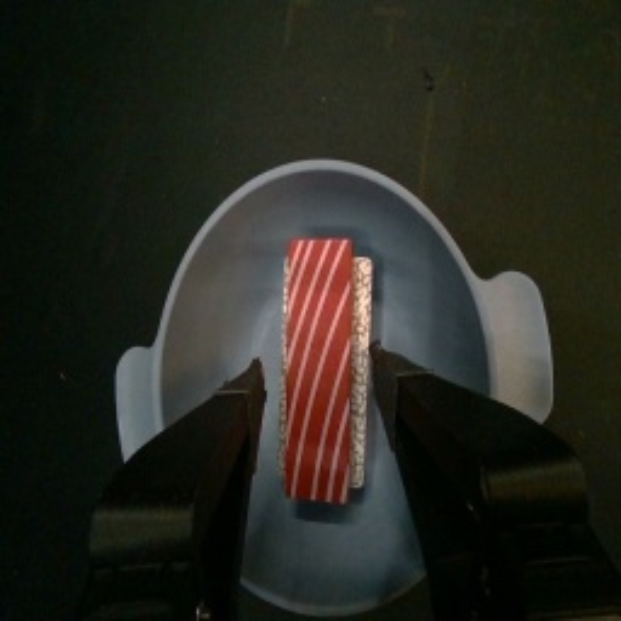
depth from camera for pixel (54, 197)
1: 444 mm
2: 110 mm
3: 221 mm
3
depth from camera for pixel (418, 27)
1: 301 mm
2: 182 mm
2
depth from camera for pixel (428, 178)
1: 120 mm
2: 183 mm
2
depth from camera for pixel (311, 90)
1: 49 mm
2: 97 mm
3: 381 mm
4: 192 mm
4
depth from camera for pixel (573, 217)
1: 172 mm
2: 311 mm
1
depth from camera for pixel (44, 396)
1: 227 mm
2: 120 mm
1
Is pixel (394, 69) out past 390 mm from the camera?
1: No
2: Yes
1
